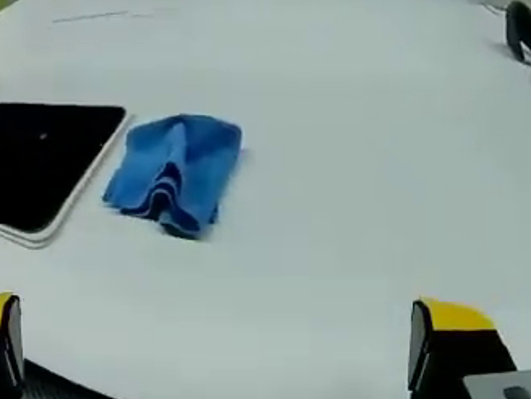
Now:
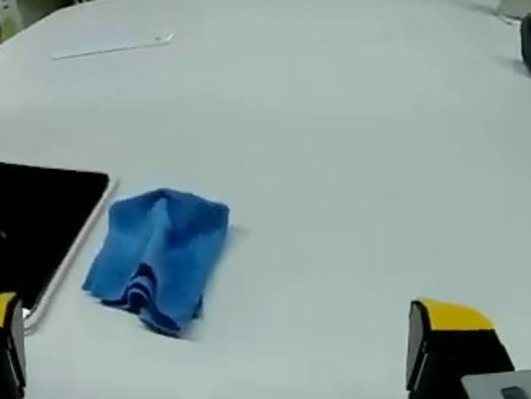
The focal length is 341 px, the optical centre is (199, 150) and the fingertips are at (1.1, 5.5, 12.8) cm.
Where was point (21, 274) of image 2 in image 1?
[33, 200]
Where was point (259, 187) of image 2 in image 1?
[263, 128]
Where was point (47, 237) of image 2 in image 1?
[60, 165]
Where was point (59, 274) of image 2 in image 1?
[76, 192]
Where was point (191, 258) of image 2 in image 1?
[207, 172]
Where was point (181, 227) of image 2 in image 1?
[197, 146]
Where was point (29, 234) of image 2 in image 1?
[42, 163]
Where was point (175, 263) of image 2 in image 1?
[192, 176]
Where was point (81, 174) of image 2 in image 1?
[97, 108]
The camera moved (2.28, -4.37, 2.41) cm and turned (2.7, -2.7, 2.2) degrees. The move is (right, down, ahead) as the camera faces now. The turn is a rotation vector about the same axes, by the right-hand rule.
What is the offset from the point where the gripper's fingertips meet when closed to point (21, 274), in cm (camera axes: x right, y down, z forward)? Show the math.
In image 1: (33, 200)
Lens distortion: too large to triangulate
Depth by eye ≈ 22.6 cm
Right of the camera ≈ -13.8 cm
Down from the camera ≈ 9.6 cm
Offset = (right, down, depth) − fingertips = (-13.8, 9.6, 22.6) − (1.1, 5.5, 12.8) = (-14.9, 4.1, 9.8) cm
Between the fingers? no
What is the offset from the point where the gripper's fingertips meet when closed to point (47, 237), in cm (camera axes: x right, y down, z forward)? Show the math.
In image 1: (60, 165)
Lens distortion: too large to triangulate
Depth by eye ≈ 25.4 cm
Right of the camera ≈ -12.5 cm
Down from the camera ≈ 7.1 cm
Offset = (right, down, depth) − fingertips = (-12.5, 7.1, 25.4) − (1.1, 5.5, 12.8) = (-13.6, 1.6, 12.6) cm
Between the fingers? no
